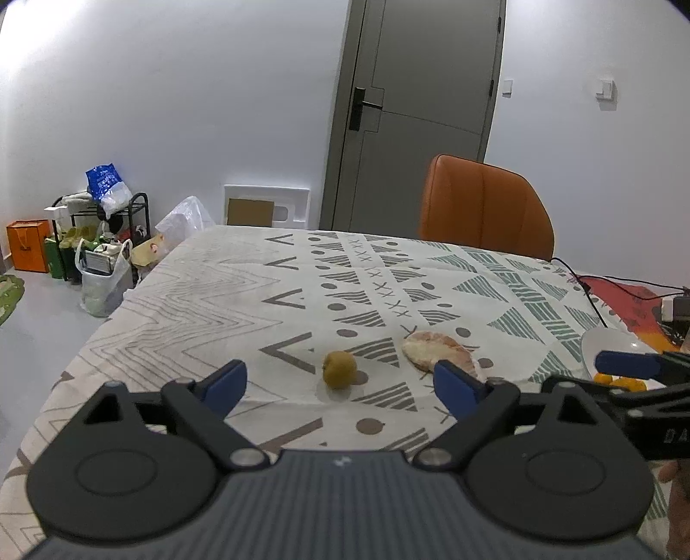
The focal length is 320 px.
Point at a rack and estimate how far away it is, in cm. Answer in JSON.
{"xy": [136, 206], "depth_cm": 142.0}
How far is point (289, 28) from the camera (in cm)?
118.6
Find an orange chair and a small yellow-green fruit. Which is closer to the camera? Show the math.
Orange chair: at (485, 206), depth ≈ 81.1 cm
Small yellow-green fruit: at (340, 369), depth ≈ 22.1 cm
Depths: 22.1 < 81.1
Answer: small yellow-green fruit
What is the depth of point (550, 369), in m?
0.265
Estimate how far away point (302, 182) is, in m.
1.597
